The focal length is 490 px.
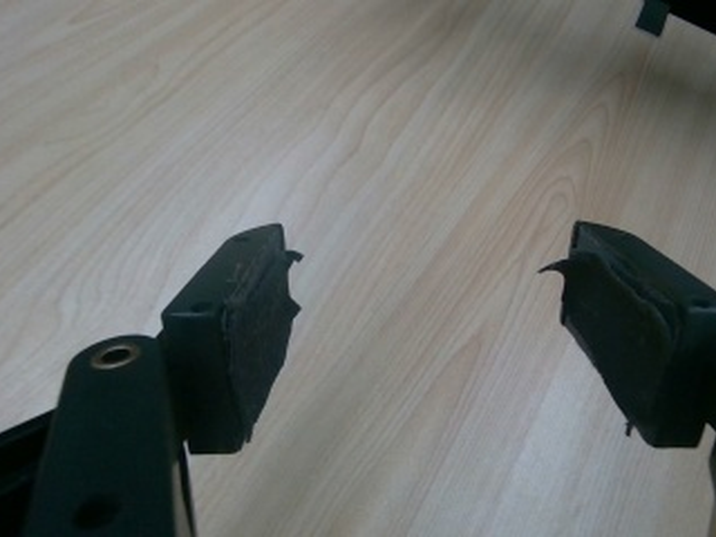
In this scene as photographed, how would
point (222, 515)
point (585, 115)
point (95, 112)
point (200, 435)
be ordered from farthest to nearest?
point (585, 115)
point (95, 112)
point (222, 515)
point (200, 435)

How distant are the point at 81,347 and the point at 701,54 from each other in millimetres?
441

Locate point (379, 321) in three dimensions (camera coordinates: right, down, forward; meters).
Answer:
(0.010, 0.024, 0.225)

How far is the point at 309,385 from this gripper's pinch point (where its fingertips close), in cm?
12.0

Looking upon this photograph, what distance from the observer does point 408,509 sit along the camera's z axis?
18.9cm

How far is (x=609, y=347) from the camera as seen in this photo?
87mm

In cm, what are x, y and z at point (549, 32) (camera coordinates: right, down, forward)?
(13.9, -17.1, 34.0)

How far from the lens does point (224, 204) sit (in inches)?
9.77

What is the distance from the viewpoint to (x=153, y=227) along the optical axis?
0.784 ft

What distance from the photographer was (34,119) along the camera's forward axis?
0.864 feet

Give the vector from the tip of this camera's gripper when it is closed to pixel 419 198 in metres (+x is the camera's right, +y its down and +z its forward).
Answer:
(0.020, -0.033, 0.153)

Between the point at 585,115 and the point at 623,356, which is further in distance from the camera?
the point at 585,115

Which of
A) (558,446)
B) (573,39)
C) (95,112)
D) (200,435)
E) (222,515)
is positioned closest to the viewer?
(200,435)

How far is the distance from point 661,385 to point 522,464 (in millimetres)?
144

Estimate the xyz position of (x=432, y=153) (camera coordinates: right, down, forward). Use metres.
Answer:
(0.043, -0.066, 0.276)

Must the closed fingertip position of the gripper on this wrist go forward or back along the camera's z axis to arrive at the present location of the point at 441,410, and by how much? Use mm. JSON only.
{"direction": "forward", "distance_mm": 101}

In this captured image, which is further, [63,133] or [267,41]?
[267,41]

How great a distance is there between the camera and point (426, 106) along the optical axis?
293mm

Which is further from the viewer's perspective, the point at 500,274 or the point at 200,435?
the point at 500,274

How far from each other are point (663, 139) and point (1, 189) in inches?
14.70

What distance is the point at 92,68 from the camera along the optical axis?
28.4cm

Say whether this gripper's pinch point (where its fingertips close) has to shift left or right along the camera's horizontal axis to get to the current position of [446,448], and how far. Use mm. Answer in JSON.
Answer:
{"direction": "right", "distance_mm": 24}

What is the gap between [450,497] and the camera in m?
0.192

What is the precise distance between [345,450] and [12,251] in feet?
0.564

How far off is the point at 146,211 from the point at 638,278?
0.223m

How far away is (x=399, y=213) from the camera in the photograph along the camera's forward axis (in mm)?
254

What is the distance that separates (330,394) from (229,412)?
0.431ft
